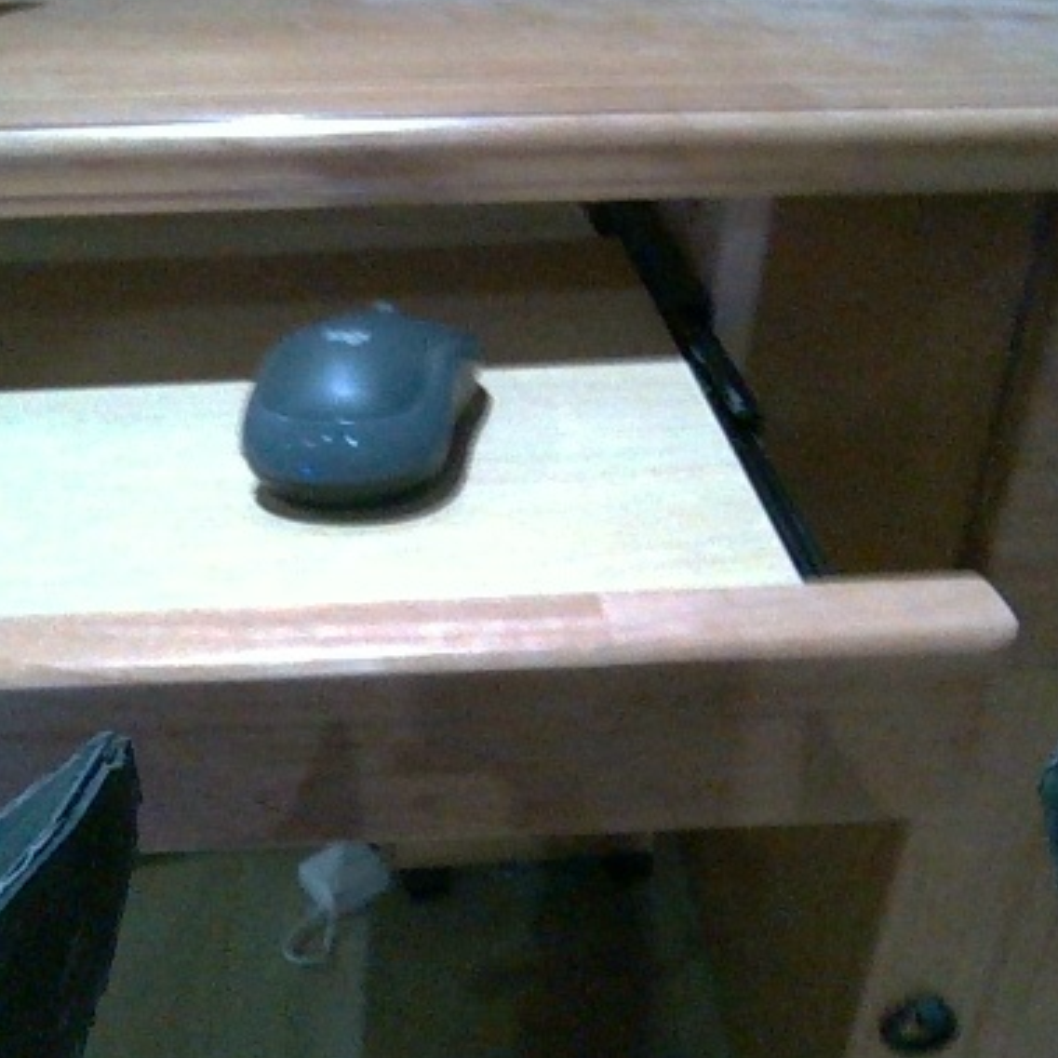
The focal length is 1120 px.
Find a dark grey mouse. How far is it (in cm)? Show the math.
Location: (361, 395)
Opposite edges: (258, 374), (450, 443)
Span in pixels = √((450 − 258)² + (443 − 374)²) = 204 px
Physical span ≈ 5.3 cm
Depth = focal length × physical span ÷ span in pixels = 1120 × 5.3 ÷ 204 = 29.1 cm
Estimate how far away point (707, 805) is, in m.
0.223
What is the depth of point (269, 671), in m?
0.200
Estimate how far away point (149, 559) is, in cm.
26.8
